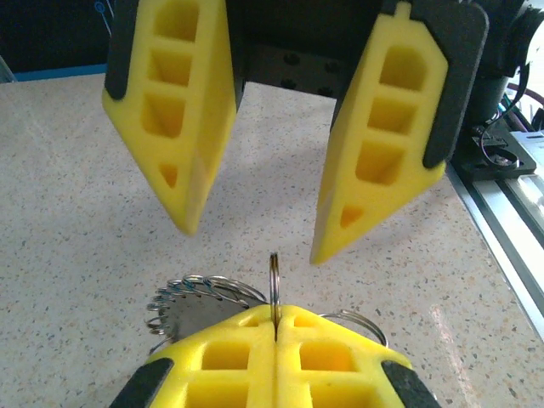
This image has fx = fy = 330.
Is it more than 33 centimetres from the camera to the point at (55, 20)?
Yes.
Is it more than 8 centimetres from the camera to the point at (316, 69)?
Yes.
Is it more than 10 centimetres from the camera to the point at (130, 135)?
No.
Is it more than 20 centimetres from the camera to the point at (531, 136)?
Yes.
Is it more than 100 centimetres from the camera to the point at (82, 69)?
No.
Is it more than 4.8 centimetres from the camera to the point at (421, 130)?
Yes.
